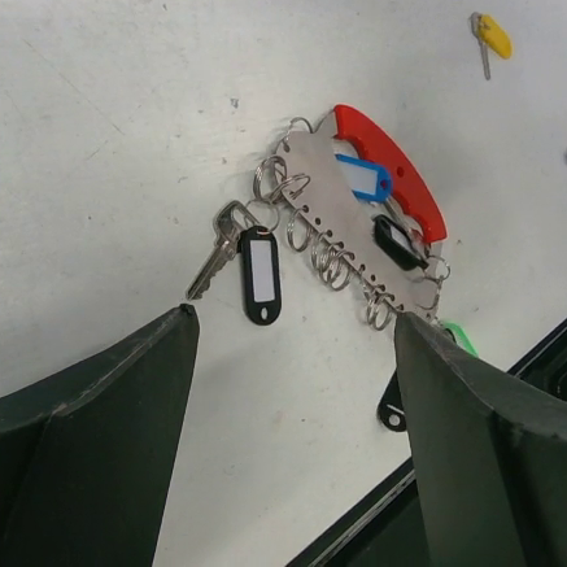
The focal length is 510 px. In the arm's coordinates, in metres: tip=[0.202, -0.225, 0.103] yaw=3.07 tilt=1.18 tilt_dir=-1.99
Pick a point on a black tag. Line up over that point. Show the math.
Black tag: at (258, 245)
Going straight down, the gripper lands at: (164, 327)
Offset right in the image ≈ 0.044 m
Offset up in the image ≈ 0.041 m
Image right, in the arm's axes = (cos(yaw), sin(yaw)) = (cos(3.07), sin(3.07)) = (-0.997, 0.072)
Image up, in the arm's axes = (-sin(yaw), cos(yaw)) = (-0.072, -0.997)
Move = offset right × image right + offset up × image up = 0.044 × (-0.997, 0.072) + 0.041 × (-0.072, -0.997) = (-0.047, -0.038) m
New position = tip + move = (0.202, -0.225) + (-0.047, -0.038) = (0.155, -0.263) m
Distance to move = √((-0.047)² + (-0.038)²) = 0.060 m
Lined up to begin with (within 0.02 m)? 0.060 ≥ 0.02, so no
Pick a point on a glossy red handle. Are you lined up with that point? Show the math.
Glossy red handle: at (371, 142)
Going straight down, the gripper lands at: (164, 327)
Offset right in the image ≈ 0.117 m
Offset up in the image ≈ 0.112 m
Image right, in the arm's axes = (cos(yaw), sin(yaw)) = (cos(3.07), sin(3.07)) = (-0.997, 0.072)
Image up, in the arm's axes = (-sin(yaw), cos(yaw)) = (-0.072, -0.997)
Move = offset right × image right + offset up × image up = 0.117 × (-0.997, 0.072) + 0.112 × (-0.072, -0.997) = (-0.125, -0.103) m
New position = tip + move = (0.202, -0.225) + (-0.125, -0.103) = (0.077, -0.328) m
Distance to move = √((-0.125)² + (-0.103)²) = 0.162 m
Lined up (within 0.02 m)? 0.162 ≥ 0.02, so no
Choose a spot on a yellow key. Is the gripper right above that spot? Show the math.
Yellow key: at (487, 29)
Going straight down, the gripper lands at: (164, 327)
Offset right in the image ≈ 0.246 m
Offset up in the image ≈ 0.241 m
Image right, in the arm's axes = (cos(yaw), sin(yaw)) = (cos(3.07), sin(3.07)) = (-0.997, 0.072)
Image up, in the arm's axes = (-sin(yaw), cos(yaw)) = (-0.072, -0.997)
Move = offset right × image right + offset up × image up = 0.246 × (-0.997, 0.072) + 0.241 × (-0.072, -0.997) = (-0.263, -0.223) m
New position = tip + move = (0.202, -0.225) + (-0.263, -0.223) = (-0.061, -0.448) m
Distance to move = √((-0.263)² + (-0.223)²) = 0.345 m
Lined up (within 0.02 m)? 0.345 ≥ 0.02, so no
